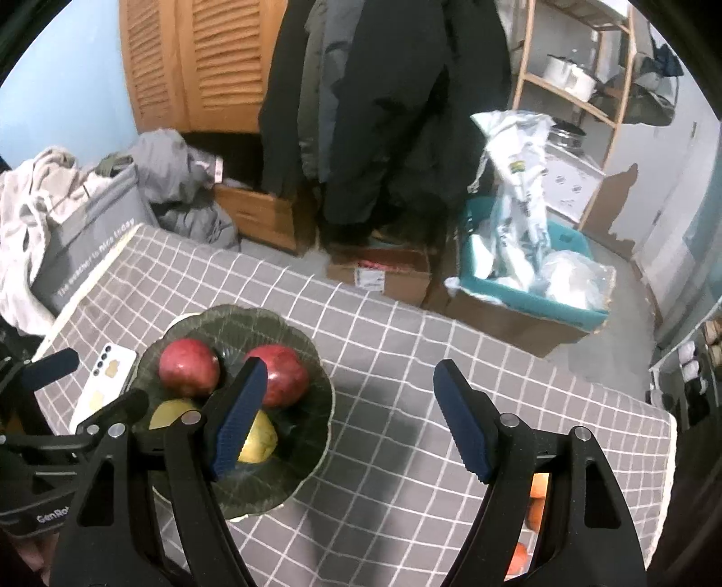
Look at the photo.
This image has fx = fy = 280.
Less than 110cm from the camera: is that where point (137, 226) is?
yep
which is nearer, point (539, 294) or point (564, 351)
point (539, 294)
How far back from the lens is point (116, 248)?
40.0cm
